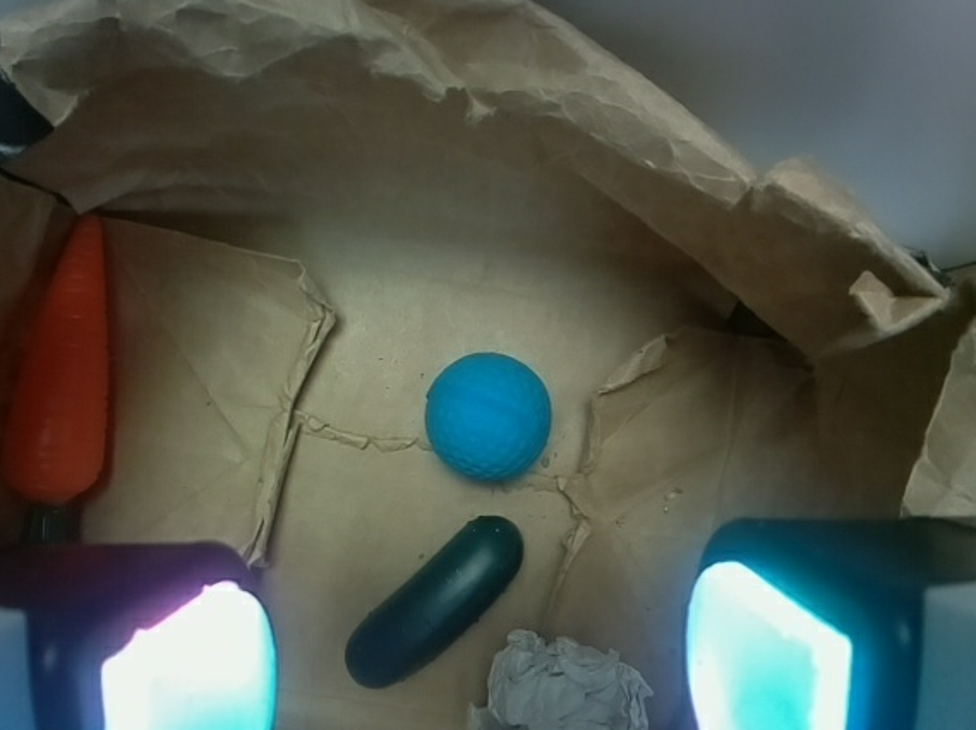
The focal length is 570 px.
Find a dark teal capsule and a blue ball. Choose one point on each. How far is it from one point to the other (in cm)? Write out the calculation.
Dark teal capsule: at (438, 600), depth ≈ 18.6 cm
Blue ball: at (488, 415), depth ≈ 17.1 cm
Gap across the image ≈ 6.4 cm
Depth gap = 18.6 - 17.1 = 1.5 cm
Straight-line distance = √(gap across the image² + depth gap²) = √(6.4² + 1.5²) = 6.6 cm
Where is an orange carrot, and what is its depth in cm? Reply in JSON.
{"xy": [62, 370], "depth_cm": 18.4}
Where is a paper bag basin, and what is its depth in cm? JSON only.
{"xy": [441, 45], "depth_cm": 11.1}
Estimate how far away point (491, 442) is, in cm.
17.1
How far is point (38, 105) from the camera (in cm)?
9.9
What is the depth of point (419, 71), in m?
0.109
